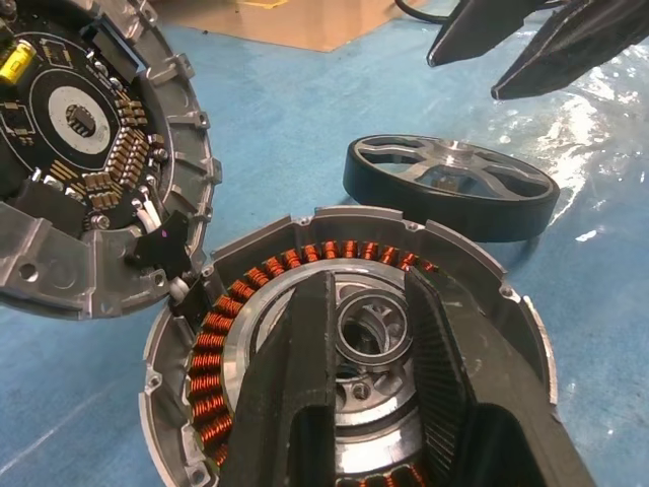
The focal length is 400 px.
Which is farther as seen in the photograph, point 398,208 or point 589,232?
point 589,232

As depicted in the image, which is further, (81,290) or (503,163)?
(503,163)

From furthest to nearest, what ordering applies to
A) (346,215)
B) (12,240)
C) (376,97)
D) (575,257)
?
(376,97) → (575,257) → (346,215) → (12,240)

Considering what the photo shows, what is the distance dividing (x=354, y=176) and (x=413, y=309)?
73mm

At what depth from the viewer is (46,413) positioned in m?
0.12

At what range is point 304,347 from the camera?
0.07 m

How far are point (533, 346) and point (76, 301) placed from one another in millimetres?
101

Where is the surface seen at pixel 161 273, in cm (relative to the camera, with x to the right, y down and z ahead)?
(-4.3, 0.8, 10.4)

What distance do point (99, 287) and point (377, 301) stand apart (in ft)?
0.22

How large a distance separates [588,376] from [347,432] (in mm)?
81

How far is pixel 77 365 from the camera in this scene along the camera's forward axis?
12.9 centimetres

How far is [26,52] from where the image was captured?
3.48 inches

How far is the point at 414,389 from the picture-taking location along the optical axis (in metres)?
0.09

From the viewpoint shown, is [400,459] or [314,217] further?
[314,217]

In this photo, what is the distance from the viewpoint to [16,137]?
0.08 metres

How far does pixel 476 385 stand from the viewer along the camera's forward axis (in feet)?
0.20

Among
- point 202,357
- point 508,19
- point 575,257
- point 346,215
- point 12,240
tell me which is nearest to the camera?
point 12,240

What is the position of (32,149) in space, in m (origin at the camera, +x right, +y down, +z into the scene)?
(-0.064, -0.021, 0.086)

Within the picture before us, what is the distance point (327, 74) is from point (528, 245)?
204mm

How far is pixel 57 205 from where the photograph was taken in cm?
8.6

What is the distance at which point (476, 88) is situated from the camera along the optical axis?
27.0cm

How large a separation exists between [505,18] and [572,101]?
0.11 metres

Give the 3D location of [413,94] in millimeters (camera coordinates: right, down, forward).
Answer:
(59, -101, 268)
